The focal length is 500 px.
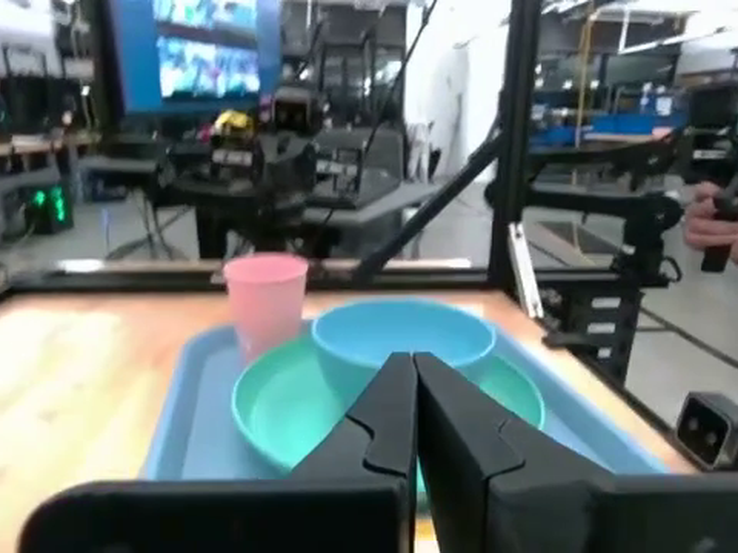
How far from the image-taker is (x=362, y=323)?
1.525 feet

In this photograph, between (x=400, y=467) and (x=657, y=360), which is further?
(x=657, y=360)

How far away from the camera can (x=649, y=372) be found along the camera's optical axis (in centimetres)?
220.7

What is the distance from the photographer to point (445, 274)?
32.02 inches

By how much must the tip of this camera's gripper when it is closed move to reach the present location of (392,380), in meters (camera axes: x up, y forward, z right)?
(0.002, -0.019, -0.004)

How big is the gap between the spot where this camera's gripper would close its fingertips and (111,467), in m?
0.340

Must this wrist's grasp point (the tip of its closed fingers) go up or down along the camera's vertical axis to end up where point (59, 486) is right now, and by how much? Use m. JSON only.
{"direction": "down", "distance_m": 0.126}

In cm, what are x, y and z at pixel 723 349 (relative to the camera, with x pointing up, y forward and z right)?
(-35.6, 242.4, 172.3)

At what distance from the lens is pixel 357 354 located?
0.454m

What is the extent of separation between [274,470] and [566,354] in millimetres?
364

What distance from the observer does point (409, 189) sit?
1.390 metres

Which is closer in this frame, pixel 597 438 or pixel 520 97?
pixel 597 438

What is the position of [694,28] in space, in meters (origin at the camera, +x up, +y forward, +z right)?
(2.308, 4.657, 3.019)

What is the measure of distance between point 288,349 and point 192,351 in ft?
0.378

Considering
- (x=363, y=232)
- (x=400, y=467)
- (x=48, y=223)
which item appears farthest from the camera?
(x=48, y=223)

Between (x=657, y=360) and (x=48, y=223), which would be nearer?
(x=657, y=360)

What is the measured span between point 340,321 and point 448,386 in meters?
0.369

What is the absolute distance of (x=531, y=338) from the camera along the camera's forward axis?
23.92 inches

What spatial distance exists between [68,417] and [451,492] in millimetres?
444

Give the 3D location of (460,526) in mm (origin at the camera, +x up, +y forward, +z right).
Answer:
(-36, 71, 13)

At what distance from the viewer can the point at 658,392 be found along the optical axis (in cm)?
203.4

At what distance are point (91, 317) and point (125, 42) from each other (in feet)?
2.467

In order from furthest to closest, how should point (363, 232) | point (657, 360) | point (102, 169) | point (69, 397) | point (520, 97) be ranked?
point (657, 360) > point (102, 169) > point (363, 232) > point (520, 97) > point (69, 397)

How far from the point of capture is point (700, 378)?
215.3cm

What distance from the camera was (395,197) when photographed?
1.255 meters

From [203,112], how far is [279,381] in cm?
105.9

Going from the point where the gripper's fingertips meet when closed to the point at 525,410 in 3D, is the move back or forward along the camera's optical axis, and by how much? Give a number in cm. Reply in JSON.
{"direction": "forward", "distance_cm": 28.6}
